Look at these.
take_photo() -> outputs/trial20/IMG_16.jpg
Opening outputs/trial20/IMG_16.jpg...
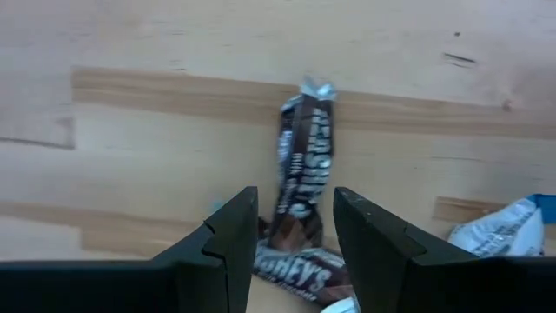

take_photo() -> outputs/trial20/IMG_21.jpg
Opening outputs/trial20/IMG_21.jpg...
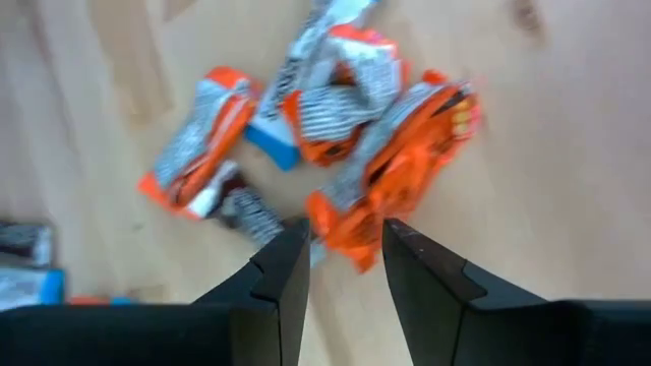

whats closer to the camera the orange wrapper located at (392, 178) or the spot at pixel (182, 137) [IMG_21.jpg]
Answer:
The orange wrapper located at (392, 178).
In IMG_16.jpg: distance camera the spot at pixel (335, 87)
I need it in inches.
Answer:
5.0 in.
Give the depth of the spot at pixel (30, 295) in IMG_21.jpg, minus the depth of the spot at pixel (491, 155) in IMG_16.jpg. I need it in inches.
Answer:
3.8 in.
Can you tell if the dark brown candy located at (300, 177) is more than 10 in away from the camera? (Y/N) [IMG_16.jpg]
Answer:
N.
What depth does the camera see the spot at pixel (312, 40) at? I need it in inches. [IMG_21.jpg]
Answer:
5.5 in.
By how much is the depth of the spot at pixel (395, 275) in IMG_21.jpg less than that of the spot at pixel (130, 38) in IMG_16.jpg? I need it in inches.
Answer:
1.6 in.
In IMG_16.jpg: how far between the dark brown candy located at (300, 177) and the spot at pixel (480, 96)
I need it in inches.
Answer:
3.4 in.
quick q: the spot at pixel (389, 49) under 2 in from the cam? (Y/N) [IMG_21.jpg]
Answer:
N.
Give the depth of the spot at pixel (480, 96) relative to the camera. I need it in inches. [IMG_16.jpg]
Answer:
4.7 in.
